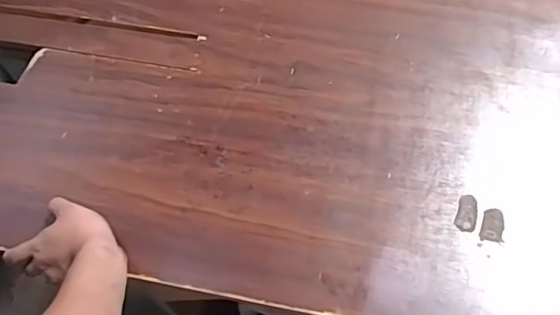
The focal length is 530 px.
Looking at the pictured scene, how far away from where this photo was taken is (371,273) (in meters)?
0.594

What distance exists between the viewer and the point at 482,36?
733mm

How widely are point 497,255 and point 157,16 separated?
560 mm

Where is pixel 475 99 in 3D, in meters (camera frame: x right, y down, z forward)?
(0.254, -0.075, 0.691)

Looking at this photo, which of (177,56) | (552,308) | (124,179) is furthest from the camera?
(177,56)

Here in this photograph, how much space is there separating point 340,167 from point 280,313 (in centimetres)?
43.0

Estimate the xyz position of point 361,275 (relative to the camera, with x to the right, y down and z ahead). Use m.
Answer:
(0.091, 0.131, 0.594)

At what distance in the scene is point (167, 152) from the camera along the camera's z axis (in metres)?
0.674

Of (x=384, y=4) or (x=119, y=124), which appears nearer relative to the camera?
(x=119, y=124)

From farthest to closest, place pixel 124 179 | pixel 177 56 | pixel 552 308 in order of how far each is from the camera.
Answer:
1. pixel 177 56
2. pixel 124 179
3. pixel 552 308

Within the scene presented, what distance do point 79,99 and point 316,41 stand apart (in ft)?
1.096

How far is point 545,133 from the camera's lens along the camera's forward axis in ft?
2.215

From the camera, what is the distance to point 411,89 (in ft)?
2.288

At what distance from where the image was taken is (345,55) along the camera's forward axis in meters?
0.735

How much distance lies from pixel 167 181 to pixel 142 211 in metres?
0.048

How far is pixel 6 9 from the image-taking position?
78.4 centimetres

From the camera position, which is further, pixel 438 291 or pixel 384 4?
pixel 384 4

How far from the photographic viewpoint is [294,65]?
0.729 meters

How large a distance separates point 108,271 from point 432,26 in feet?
1.747

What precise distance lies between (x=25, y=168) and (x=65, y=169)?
0.170ft

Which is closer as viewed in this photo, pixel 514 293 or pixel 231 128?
pixel 514 293

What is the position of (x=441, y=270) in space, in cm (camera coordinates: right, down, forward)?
(17.9, 12.6, 59.3)

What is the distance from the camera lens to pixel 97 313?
18.26 inches
